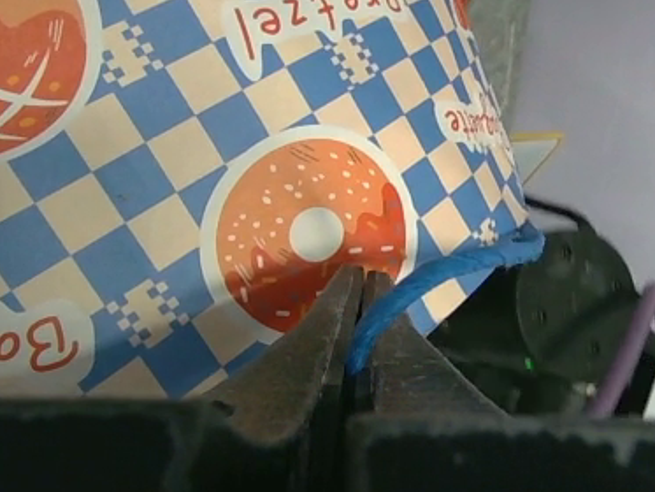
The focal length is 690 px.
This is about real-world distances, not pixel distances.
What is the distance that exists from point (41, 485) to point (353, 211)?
14.4 cm

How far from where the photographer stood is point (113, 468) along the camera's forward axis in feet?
0.117

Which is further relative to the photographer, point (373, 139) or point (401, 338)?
point (373, 139)

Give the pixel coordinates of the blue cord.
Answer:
(441, 274)

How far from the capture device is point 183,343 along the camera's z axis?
5.97 inches

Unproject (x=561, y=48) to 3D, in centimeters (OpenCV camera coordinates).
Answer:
(30.2, -25.5, 84.9)

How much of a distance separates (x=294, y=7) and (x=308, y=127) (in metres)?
0.030

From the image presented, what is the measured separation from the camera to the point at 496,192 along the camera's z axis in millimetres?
205

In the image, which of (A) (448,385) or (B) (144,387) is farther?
(B) (144,387)

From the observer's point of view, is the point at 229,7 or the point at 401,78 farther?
the point at 401,78

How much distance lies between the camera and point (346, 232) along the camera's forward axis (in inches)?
6.85

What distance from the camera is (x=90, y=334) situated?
0.148 m

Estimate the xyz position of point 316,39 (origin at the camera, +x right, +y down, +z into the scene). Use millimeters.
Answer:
(-3, -53, 173)

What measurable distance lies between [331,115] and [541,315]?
0.124 meters

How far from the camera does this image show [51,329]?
0.480 feet

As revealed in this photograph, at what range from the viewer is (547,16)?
0.852 m

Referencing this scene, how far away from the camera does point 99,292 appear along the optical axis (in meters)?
0.150

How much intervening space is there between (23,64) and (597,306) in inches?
8.27
